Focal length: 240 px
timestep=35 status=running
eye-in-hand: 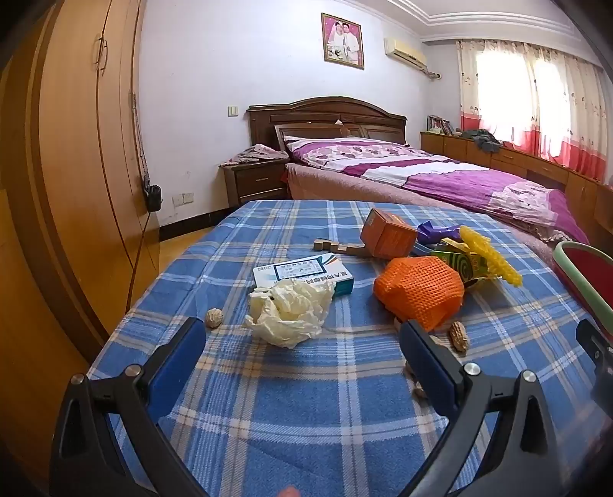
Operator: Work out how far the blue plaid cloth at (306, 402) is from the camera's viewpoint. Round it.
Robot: ~13 cm
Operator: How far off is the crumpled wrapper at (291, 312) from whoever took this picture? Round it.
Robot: ~16 cm
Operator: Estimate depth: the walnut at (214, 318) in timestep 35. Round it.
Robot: ~19 cm
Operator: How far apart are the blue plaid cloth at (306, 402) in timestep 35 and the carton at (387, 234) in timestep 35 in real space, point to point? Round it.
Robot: ~19 cm
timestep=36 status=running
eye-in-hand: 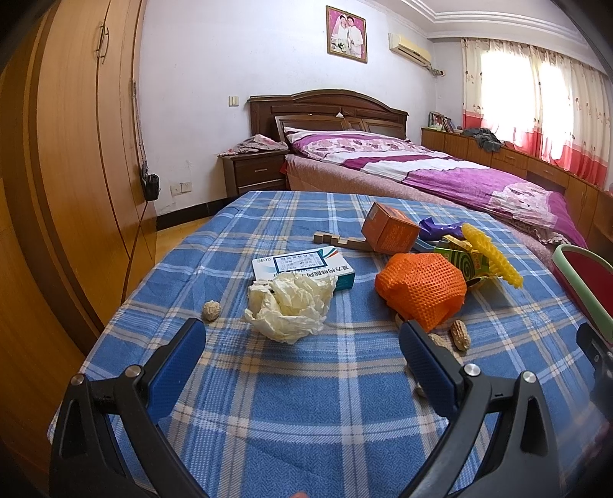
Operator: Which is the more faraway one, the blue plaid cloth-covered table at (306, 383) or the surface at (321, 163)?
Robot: the surface at (321, 163)
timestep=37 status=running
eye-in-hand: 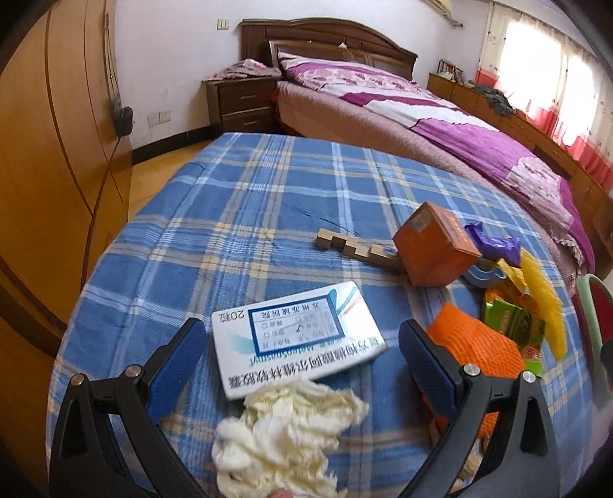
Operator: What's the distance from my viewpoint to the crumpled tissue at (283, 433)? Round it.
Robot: ~7 cm
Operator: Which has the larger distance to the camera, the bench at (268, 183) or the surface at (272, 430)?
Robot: the bench at (268, 183)
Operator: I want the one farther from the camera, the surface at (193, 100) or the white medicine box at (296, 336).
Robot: the surface at (193, 100)
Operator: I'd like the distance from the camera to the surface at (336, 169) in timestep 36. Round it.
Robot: ~131 cm
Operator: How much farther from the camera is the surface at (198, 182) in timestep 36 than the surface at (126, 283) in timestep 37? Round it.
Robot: 160 cm
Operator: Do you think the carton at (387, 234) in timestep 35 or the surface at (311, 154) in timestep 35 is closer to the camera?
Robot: the carton at (387, 234) in timestep 35
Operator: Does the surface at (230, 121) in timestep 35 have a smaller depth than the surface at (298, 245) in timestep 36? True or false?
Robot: false
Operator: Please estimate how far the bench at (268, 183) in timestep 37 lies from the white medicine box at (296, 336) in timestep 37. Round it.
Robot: ~17 cm
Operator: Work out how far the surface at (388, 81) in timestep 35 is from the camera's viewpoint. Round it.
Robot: ~227 cm
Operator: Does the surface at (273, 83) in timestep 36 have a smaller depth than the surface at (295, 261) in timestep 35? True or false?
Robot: false
